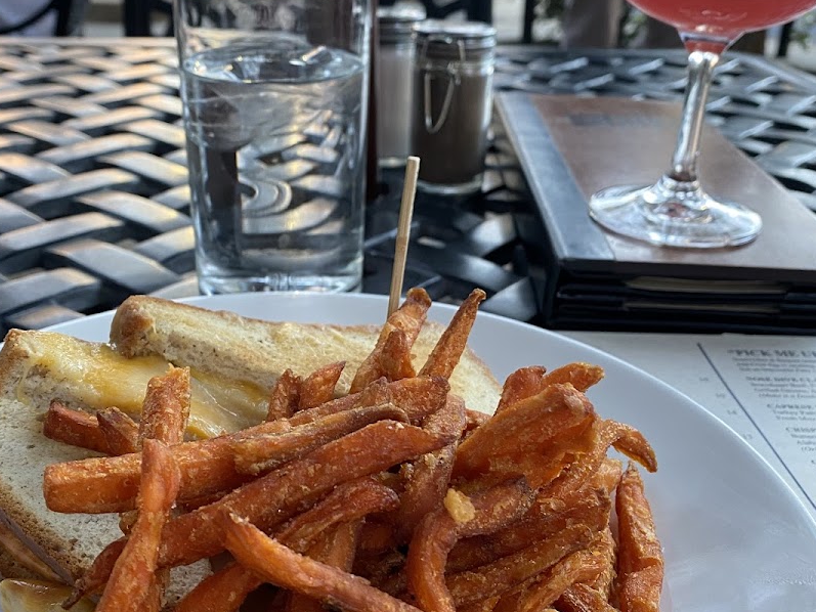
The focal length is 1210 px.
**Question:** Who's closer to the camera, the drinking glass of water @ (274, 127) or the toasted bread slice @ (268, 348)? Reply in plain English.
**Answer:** Of the toasted bread slice @ (268, 348) and the drinking glass of water @ (274, 127), the one nearer the lens is the toasted bread slice.

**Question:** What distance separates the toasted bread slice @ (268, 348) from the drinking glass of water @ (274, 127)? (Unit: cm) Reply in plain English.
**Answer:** The drinking glass of water @ (274, 127) lies at a distance from the toasted bread slice @ (268, 348) of about 12.3 centimetres.

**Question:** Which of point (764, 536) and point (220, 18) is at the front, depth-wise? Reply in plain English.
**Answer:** Point (764, 536) and point (220, 18) differ in depth, and the closer of them is point (764, 536).

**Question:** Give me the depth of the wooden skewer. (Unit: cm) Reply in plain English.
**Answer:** Looking through the camera, the wooden skewer is about 35.2 centimetres away.

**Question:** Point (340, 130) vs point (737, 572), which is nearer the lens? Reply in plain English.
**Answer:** Between point (340, 130) and point (737, 572), the one that comes first in depth is point (737, 572).

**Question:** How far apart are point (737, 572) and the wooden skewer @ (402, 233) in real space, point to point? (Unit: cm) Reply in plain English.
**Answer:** Taking depth into account, point (737, 572) and the wooden skewer @ (402, 233) are 13.1 centimetres apart.

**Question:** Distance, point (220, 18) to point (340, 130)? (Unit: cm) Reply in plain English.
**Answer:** The distance from point (220, 18) to point (340, 130) is 6.1 centimetres.

